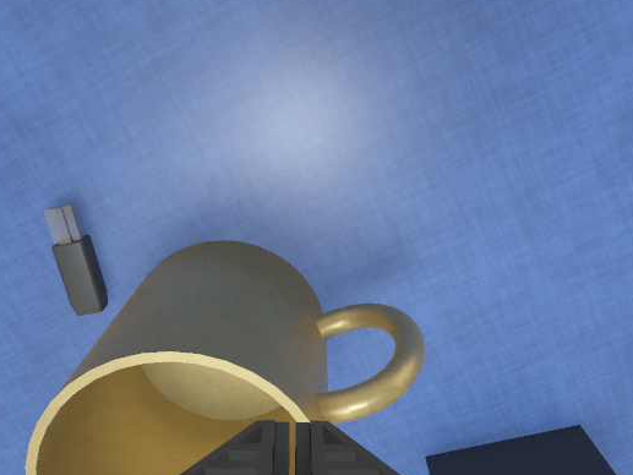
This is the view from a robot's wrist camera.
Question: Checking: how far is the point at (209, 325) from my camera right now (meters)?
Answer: about 0.183 meters

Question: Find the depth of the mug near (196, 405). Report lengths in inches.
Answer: about 11.1 inches

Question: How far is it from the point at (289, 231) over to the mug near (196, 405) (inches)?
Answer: about 3.6 inches

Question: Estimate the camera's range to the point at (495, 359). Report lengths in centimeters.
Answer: about 28.2 centimeters

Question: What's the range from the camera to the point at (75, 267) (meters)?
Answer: about 0.256 meters

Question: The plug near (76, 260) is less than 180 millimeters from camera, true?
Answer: no

